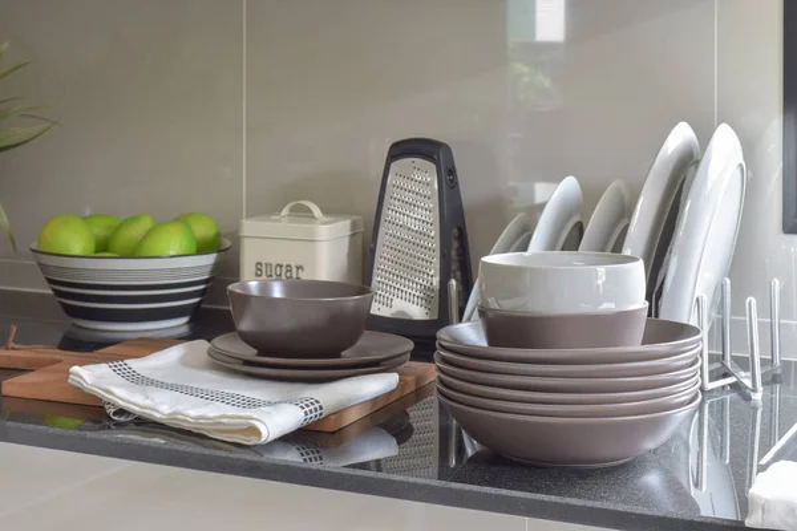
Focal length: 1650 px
Which is the more distant of the white ceramic sugar canister @ (x=302, y=246) and the brown ceramic plate @ (x=567, y=382)?
the white ceramic sugar canister
Between the white ceramic sugar canister @ (x=302, y=246) and the metal box grater @ (x=419, y=239), what's the distance?
0.14 m
Hey, how wide's the metal box grater @ (x=419, y=239)?
0.10 m
Tell me how far into the scene the black and white striped bowl @ (x=129, y=288) sits, measured from the camera.
1.86 m
Which of the metal box grater @ (x=419, y=239) or the white dish towel @ (x=221, y=394) is the shorter distance from the camera?
the white dish towel
Whats the length of the brown ceramic plate @ (x=567, y=382)
0.20 m
Longest side of the metal box grater @ (x=419, y=239) — how long?
0.22 m
